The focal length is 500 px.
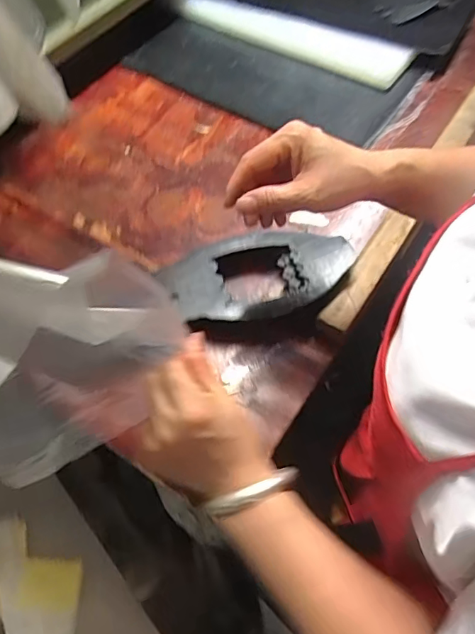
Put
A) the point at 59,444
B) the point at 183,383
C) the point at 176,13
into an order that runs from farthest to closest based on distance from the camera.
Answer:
the point at 176,13
the point at 59,444
the point at 183,383

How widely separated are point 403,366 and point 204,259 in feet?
0.957

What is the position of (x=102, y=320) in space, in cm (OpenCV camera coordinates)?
(-7.9, 0.2, 29.6)

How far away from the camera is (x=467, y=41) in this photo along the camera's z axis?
0.758 m

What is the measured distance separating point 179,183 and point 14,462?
374 millimetres

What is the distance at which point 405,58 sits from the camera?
710 mm

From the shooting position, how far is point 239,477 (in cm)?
35.1

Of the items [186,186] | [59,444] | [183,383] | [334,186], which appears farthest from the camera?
[186,186]

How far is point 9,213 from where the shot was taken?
614 mm

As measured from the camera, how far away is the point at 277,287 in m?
0.557

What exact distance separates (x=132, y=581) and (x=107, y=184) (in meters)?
0.663

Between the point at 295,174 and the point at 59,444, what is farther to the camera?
the point at 59,444

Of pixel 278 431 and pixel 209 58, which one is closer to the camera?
pixel 278 431

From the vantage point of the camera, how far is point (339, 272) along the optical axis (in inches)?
20.04

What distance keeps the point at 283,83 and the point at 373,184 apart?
0.420 meters

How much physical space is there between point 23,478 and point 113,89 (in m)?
0.542

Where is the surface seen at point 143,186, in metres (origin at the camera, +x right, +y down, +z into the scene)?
(-0.118, -0.164, 0.631)

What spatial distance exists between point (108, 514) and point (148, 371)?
2.521 feet

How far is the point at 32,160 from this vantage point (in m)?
0.647

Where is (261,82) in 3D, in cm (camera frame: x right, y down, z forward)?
(3.5, -34.4, 73.8)

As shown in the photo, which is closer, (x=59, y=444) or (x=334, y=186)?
(x=334, y=186)

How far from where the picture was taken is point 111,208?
24.06 inches

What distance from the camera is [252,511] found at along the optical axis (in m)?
0.347
